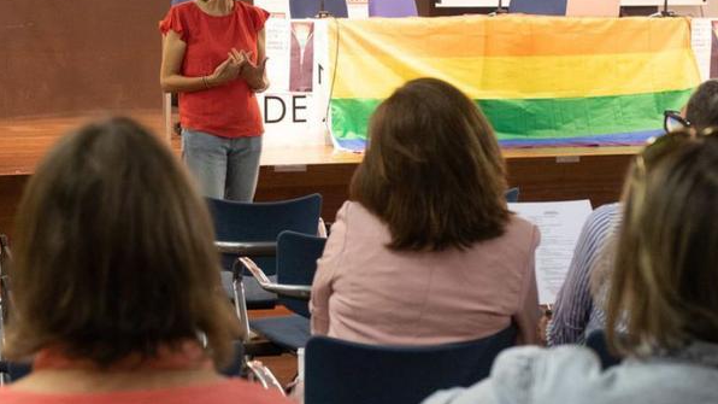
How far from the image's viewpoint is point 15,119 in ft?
33.2

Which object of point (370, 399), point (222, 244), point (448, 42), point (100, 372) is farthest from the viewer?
point (448, 42)

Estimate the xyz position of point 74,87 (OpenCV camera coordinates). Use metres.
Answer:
(-2.27, -0.92, 10.41)

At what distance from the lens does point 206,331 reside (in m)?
1.51

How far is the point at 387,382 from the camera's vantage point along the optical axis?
2.57m

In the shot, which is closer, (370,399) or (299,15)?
(370,399)

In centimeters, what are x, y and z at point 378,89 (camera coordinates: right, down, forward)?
(11, -61, 729)

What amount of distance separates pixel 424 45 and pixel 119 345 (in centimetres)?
602

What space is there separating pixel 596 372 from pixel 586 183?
6021 millimetres

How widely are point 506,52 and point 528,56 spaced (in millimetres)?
132

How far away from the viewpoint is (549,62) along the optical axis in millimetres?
7589

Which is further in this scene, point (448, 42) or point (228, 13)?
point (448, 42)

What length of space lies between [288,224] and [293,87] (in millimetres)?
3003

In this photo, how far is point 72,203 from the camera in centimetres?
145

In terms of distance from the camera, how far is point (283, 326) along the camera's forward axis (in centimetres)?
410

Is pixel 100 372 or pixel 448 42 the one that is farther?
pixel 448 42

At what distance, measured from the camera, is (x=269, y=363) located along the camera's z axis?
17.5 feet

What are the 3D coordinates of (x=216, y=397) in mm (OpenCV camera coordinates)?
(-154, 211, 1417)

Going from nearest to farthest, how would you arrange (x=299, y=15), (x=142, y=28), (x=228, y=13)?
(x=228, y=13) → (x=299, y=15) → (x=142, y=28)

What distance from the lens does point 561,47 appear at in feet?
24.9

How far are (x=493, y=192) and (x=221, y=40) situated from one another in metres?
2.93

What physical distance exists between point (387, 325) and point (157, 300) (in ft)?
4.40

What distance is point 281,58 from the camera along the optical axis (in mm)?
7486
